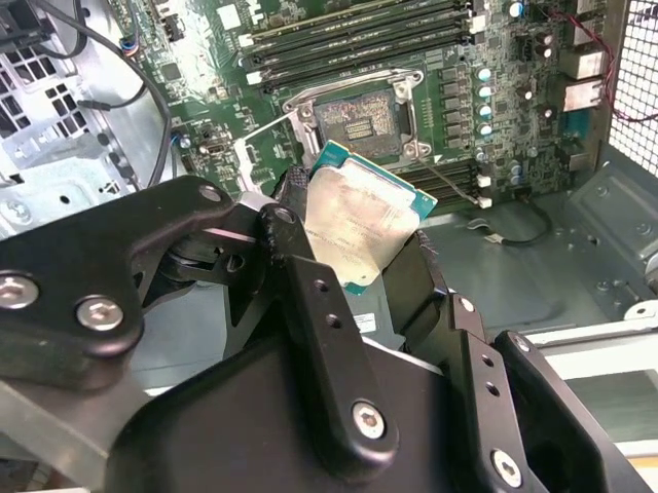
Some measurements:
The surface at x=617, y=216 — depth in cm? Just the number.
Answer:
24.7
Would you say the surface at x=518, y=390 sits under 20 centimetres away from the camera?
Answer:
yes
How far off is the surface at x=166, y=213 from whoever took this picture in cm? Just the number.
Answer:
8.9
does the surface at x=196, y=89 exceed 44 centimetres in distance from the camera
Answer:
no
Depth to the surface at x=534, y=96, please. Report lengths in cm. Just the number.
Answer:
29.0
Give me the depth of the surface at x=363, y=96. Report lengths in cm. Just the number.
Answer:
29.2
